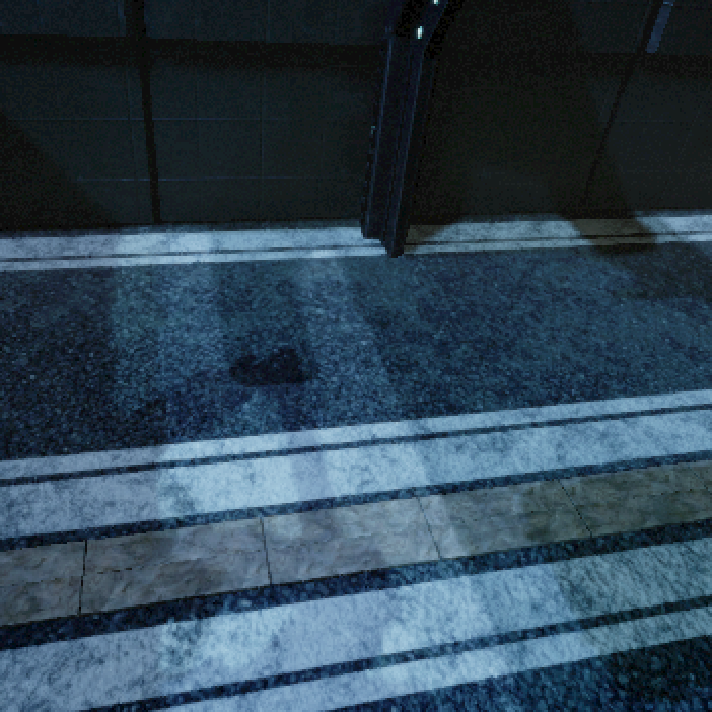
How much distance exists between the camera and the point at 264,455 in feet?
17.9

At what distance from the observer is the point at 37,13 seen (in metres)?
6.03

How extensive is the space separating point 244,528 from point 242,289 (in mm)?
3145

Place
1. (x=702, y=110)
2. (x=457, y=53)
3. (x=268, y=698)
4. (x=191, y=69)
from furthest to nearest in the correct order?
1. (x=702, y=110)
2. (x=457, y=53)
3. (x=191, y=69)
4. (x=268, y=698)

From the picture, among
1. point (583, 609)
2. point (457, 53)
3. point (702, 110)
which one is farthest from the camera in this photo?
point (702, 110)

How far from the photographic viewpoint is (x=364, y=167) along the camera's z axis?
8.22 meters

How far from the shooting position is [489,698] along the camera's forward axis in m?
4.22

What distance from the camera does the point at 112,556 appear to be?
4601 millimetres

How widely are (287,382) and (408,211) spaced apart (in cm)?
284

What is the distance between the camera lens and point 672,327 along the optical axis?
756 centimetres

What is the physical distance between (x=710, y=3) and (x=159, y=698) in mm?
9101

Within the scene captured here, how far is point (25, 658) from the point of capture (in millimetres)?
4078

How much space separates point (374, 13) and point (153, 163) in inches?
124

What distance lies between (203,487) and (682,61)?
7965 millimetres

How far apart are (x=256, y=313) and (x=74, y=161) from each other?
9.39 feet

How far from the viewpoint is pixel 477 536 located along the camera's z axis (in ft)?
16.7

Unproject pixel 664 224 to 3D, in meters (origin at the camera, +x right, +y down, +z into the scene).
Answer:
(4.52, -1.98, 9.60)

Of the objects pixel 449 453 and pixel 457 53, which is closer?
pixel 449 453

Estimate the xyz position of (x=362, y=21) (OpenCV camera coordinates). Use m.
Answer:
(0.06, -3.67, 6.83)

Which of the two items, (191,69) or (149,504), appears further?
(191,69)

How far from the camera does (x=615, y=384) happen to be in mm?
6670

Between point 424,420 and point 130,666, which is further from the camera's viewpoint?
point 424,420

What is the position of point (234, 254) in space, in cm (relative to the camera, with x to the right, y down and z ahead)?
(-149, -126, 777)
